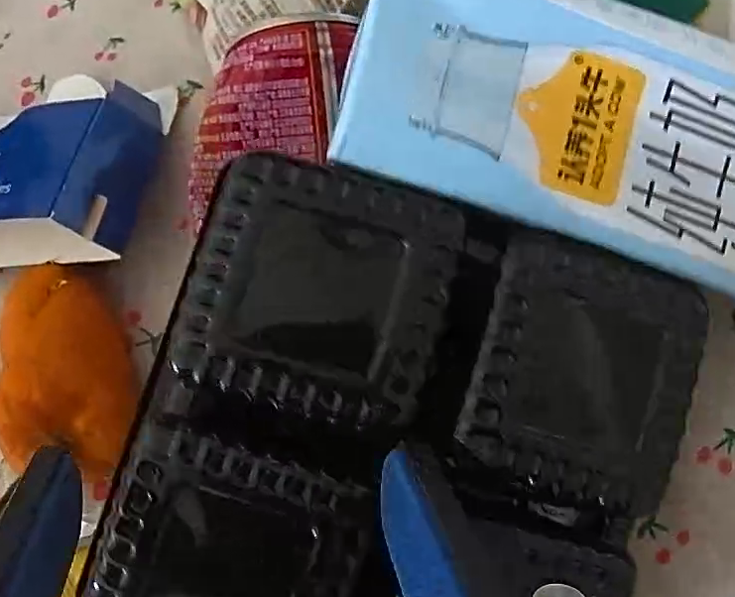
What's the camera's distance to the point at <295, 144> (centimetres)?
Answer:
Depth: 16.8 centimetres.
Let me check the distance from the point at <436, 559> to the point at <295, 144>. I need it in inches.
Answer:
Estimated: 4.3 inches.
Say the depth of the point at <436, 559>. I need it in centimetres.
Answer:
The point at <436, 559> sits about 8.8 centimetres away.
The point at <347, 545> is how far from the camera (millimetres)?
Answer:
The point at <347, 545> sits about 119 millimetres away.
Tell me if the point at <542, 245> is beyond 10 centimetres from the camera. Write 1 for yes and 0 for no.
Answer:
1
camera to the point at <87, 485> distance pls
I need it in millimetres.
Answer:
It's roughly 172 millimetres from the lens.
